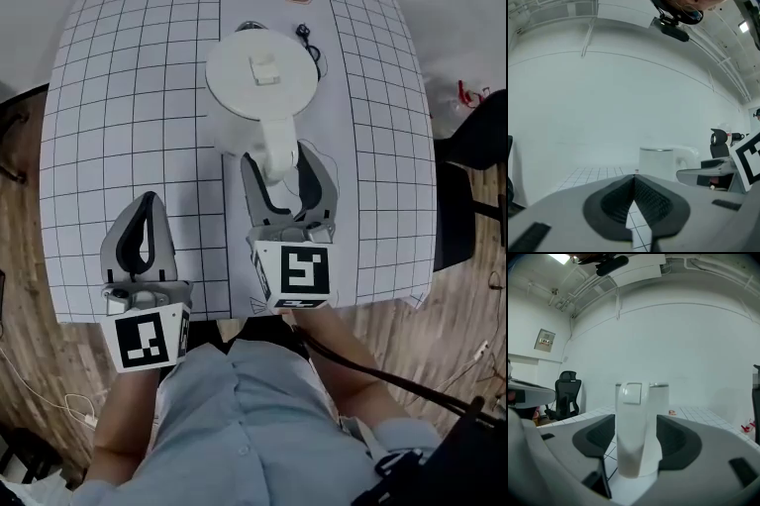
Point (650,126) has a depth from the camera of 923mm.
Measured point to point, point (707,128) and point (698,126) are 238mm apart.
In this photo, of point (571,130) and point (691,118), the more distant one is point (691,118).
